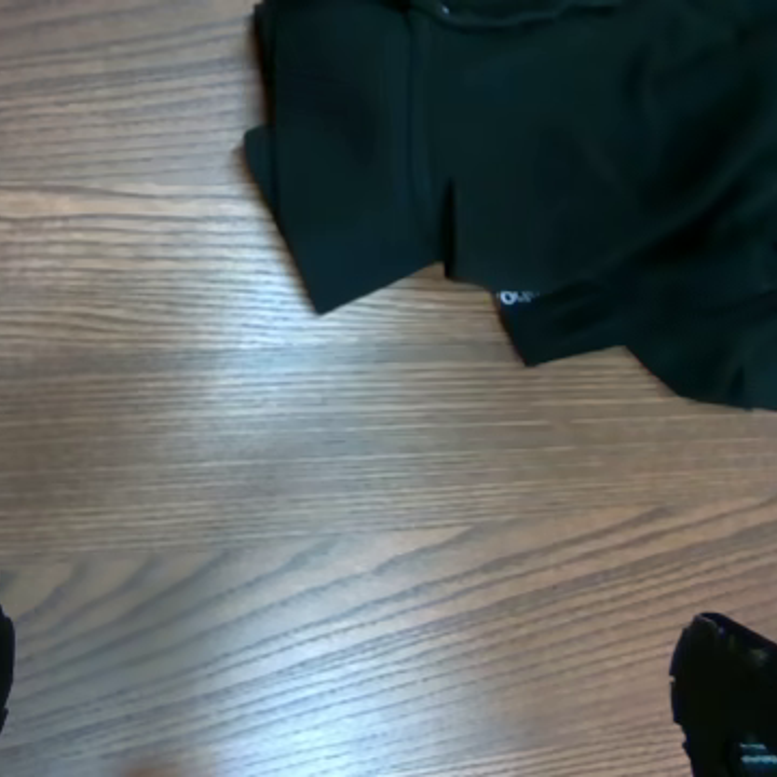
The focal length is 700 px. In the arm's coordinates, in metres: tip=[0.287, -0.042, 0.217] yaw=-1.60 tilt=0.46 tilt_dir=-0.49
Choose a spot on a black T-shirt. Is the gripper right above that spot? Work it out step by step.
Black T-shirt: at (629, 175)
Spot straight below the gripper: (234, 441)
Offset right in the picture: about 0.196 m
Offset up in the picture: about 0.131 m
Picture right, in the arm's axes = (cos(yaw), sin(yaw)) = (cos(-1.60), sin(-1.60)) = (-0.029, -1.000)
Picture up, in the arm's axes = (-sin(yaw), cos(yaw)) = (1.000, -0.029)
Move = offset right * picture right + offset up * picture up = 0.196 * (-0.029, -1.000) + 0.131 * (1.000, -0.029) = (0.125, -0.200) m
Goal = tip + move = (0.287, -0.042) + (0.125, -0.200) = (0.412, -0.242) m
Length of the move = sqrt(0.125^2 + (-0.200)^2) = 0.236 m
Lined up (within 0.02 m)? 0.236 >= 0.02, so no
